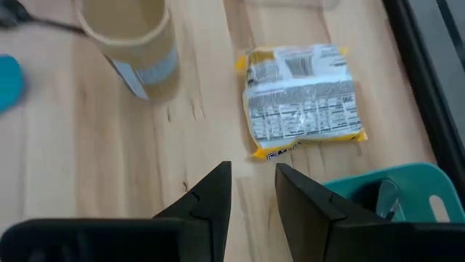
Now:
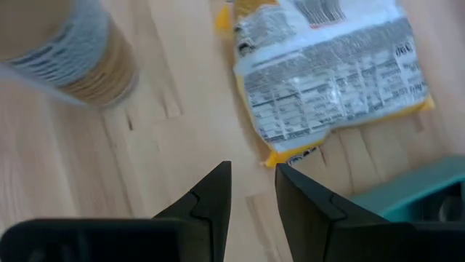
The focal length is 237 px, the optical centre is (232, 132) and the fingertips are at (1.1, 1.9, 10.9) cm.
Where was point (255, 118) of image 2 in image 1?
[251, 125]
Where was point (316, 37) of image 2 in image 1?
[294, 83]
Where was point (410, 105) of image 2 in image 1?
[348, 134]
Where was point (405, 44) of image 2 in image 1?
[349, 97]
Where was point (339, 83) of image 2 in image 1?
[305, 112]
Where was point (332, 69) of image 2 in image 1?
[301, 103]
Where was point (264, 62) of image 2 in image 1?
[261, 92]
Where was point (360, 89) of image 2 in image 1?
[316, 117]
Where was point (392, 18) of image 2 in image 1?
[342, 80]
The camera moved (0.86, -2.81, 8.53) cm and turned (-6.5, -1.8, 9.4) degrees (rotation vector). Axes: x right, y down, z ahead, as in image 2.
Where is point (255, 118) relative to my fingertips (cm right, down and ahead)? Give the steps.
Same point in image 1: (251, 125)
Lens distortion: small
Corrected for the turn = (251, 125) rotated by (6.5, 1.8, -9.4) degrees = (255, 94)
Disparity in y = 94 - 118 = -24 px
Pixels from centre = 94 - 132 = -38 px
Depth = (focal length × move down - pixels from centre × move ahead) / disparity = (237 × (-2.81) - (-38) × 8.53) / (-24) = (-665.97 - (-324.14)) / (-24) = -341.83 / (-24) = 14.2 cm
Right of the camera = (x - centre x) × depth / focal length = (255 - 232) × 14.2 / 237 = 1.4 cm
Down from the camera = (y - centre y) × depth / focal length = (118 - 132) × 14.2 / 237 = -0.8 cm
From the fingertips = (right, down, depth) - fingertips = (1.4, -0.8, 14.2) - (1.1, 1.9, 10.9) = (0.3, -2.7, 3.3) cm
Would the fingertips close on that exact spot? no
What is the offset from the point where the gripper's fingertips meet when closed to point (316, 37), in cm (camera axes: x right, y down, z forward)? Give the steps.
Same point in image 1: (294, 83)
Lens distortion: small
Corrected for the turn = (294, 83) rotated by (6.5, 1.8, -9.4) degrees = (293, 43)
Disparity in x = 293 - 316 = -23 px
Pixels from centre = 293 - 232 = 61 px
Depth = (focal length × move right - pixels from centre × move ahead) / disparity = (237 × 0.86 - 61 × 8.53) / (-23) = (203.82 - 520.33) / (-23) = -316.51 / (-23) = 13.8 cm
Right of the camera = (x - centre x) × depth / focal length = (316 - 232) × 13.8 / 237 = 4.9 cm
Down from the camera = (y - centre y) × depth / focal length = (37 - 132) × 13.8 / 237 = -5.5 cm
From the fingertips = (right, down, depth) - fingertips = (4.9, -5.5, 13.8) - (1.1, 1.9, 10.9) = (3.8, -7.4, 2.9) cm
Would the fingertips close on that exact spot? no
